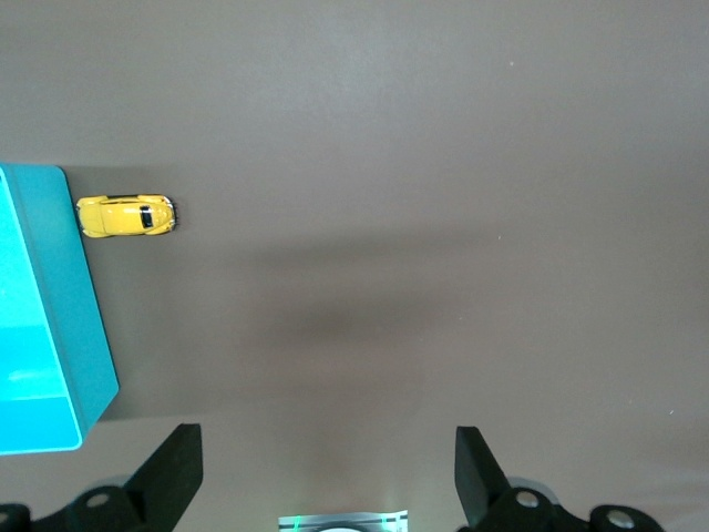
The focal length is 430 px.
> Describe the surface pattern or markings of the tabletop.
It is plain and smooth grey with soft shadows and a few tiny pale specks.
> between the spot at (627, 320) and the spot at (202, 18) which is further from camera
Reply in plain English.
It would be the spot at (627, 320).
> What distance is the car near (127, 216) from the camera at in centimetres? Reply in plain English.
Roughly 49.0 cm from the viewpoint.
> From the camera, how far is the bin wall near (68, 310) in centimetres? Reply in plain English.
Roughly 47.7 cm from the viewpoint.
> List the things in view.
toy car, blue bin, gripper fingers, grey surface
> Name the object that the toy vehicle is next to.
the blue bin
